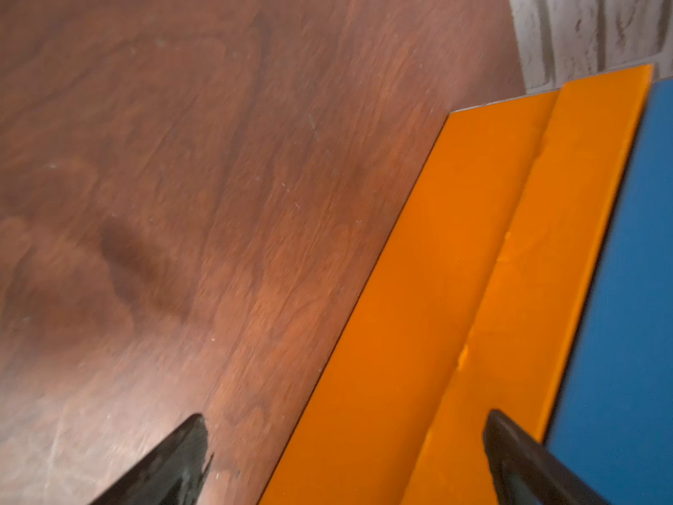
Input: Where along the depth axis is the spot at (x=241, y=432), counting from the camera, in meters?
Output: 0.16 m or so.
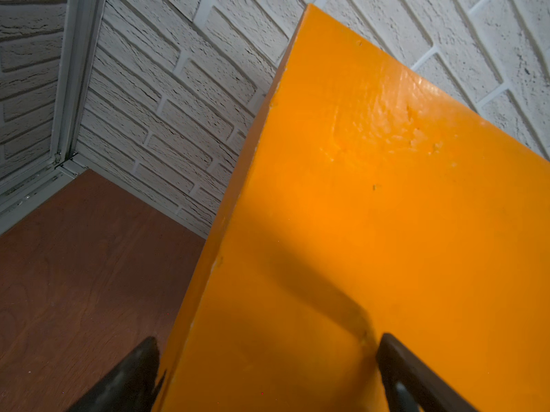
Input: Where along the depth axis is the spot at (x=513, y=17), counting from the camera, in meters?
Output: 0.35 m or so.
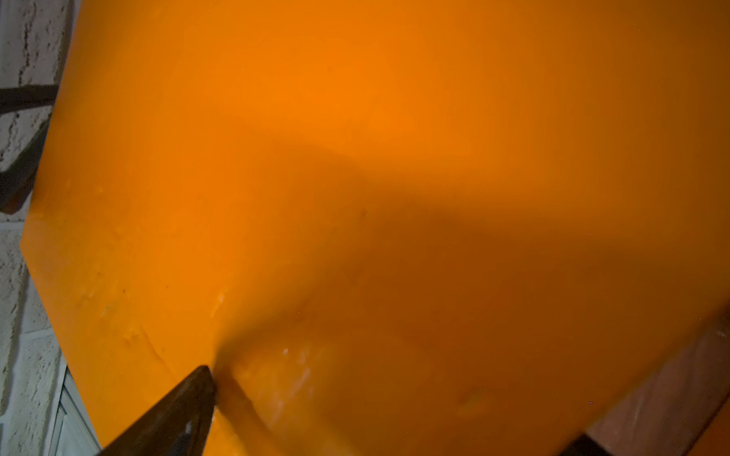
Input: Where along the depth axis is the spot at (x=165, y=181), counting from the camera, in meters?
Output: 0.10 m or so.
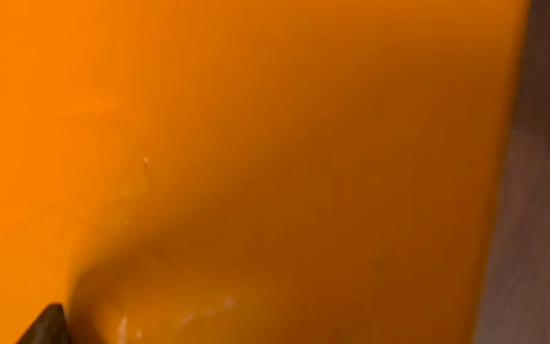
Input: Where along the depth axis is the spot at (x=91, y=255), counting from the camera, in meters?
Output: 0.08 m or so.
